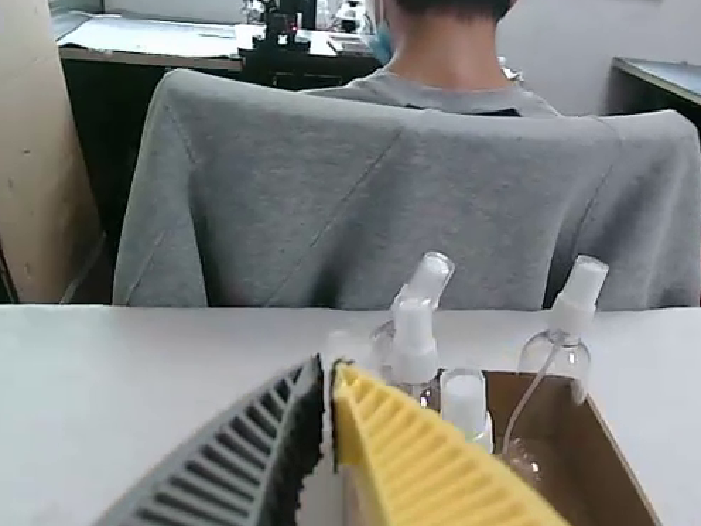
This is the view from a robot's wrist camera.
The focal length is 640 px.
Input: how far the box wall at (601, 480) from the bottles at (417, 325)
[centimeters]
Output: Somewhere around 15.9 cm.
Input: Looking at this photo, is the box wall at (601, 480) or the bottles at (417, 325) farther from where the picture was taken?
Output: The box wall is more distant.
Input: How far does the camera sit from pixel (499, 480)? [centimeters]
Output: I'd estimate 9.2 cm.
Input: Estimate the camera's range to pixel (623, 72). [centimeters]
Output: About 253.7 cm from the camera.
